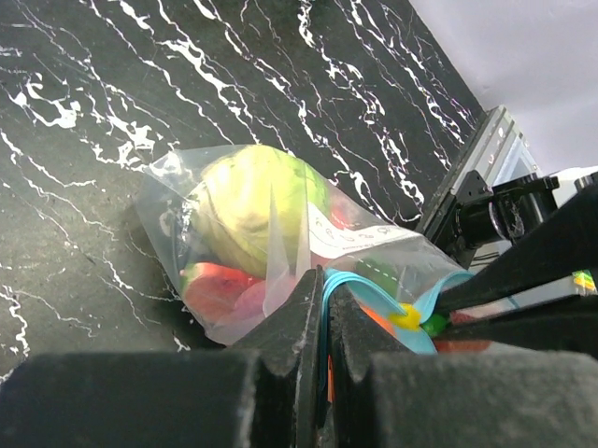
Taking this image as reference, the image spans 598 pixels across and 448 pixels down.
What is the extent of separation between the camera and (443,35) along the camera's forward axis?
643mm

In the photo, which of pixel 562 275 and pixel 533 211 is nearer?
pixel 562 275

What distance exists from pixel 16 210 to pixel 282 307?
26.4 cm

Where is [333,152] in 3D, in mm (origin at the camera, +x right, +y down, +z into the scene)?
(40, -81, 459)

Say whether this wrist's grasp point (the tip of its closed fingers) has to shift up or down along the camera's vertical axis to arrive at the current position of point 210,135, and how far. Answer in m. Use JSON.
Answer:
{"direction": "up", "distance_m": 0.102}

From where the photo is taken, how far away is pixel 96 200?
31.7cm

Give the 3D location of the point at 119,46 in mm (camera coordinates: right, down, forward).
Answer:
(-152, -152, 355)

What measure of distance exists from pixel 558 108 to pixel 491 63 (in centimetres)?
13.5

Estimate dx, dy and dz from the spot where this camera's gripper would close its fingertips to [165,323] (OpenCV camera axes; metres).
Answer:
(-0.112, 0.057, 0.172)

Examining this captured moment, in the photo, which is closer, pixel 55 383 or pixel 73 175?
pixel 55 383

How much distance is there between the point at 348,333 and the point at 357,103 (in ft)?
1.49

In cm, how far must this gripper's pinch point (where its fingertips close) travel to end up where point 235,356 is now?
11.4

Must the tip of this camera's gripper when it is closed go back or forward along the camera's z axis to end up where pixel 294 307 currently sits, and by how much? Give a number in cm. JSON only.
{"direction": "back", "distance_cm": 4.4}

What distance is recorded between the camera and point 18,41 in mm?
315

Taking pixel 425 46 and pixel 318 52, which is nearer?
pixel 318 52

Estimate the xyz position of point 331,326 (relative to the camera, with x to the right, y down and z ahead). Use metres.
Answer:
(0.008, 0.025, 0.098)

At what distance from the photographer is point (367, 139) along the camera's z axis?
494 mm

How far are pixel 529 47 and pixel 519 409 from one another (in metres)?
0.73

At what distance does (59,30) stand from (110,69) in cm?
4.4

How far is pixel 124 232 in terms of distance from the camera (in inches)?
12.65

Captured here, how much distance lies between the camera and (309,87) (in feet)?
1.52

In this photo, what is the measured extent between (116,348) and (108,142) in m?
0.16

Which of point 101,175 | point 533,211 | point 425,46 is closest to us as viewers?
point 101,175

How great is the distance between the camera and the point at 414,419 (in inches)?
1.17

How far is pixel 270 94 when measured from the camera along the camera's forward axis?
43.1cm

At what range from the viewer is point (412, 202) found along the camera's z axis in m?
0.51

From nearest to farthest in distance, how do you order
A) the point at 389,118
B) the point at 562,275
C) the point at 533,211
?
1. the point at 562,275
2. the point at 533,211
3. the point at 389,118
